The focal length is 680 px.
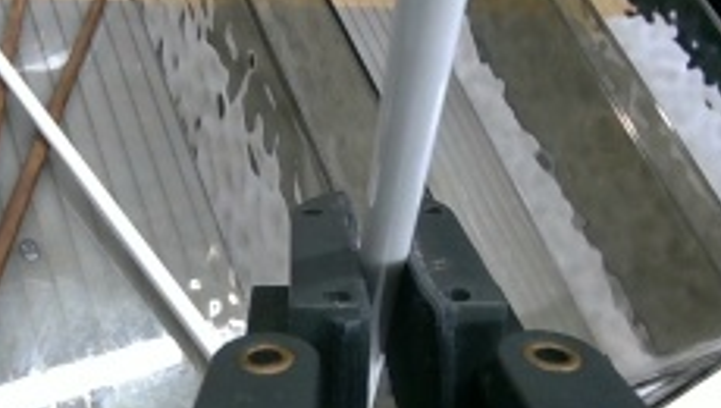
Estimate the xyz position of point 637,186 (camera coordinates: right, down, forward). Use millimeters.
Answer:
(133, -8, 338)

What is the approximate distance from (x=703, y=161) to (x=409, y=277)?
47.2cm

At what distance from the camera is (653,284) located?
1.111ft

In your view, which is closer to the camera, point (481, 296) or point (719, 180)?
point (481, 296)

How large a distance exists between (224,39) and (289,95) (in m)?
0.04

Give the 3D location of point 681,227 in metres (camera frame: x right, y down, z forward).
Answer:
(0.147, 0.011, 0.325)

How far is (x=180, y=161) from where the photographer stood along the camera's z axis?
0.902 feet

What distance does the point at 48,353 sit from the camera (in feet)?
0.70

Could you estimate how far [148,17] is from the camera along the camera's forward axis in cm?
29.6

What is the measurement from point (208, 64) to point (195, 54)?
0.01 m

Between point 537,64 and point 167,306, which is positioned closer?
point 167,306

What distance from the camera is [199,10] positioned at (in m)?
0.26

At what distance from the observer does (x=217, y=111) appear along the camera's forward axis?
10.29 inches

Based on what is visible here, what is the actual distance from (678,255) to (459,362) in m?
0.28

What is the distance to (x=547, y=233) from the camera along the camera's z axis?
0.38 metres

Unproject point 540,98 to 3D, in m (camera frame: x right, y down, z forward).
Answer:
(0.095, -0.056, 0.371)

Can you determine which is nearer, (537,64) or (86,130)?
(86,130)

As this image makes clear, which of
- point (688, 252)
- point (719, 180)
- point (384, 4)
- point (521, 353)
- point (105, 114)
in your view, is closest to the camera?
point (521, 353)

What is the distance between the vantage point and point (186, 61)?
0.28m

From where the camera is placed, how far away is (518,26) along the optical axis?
0.38 meters

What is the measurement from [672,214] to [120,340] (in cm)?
25.1

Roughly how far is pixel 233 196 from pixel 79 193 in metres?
0.06

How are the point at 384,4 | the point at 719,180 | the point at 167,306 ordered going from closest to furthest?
the point at 167,306
the point at 384,4
the point at 719,180
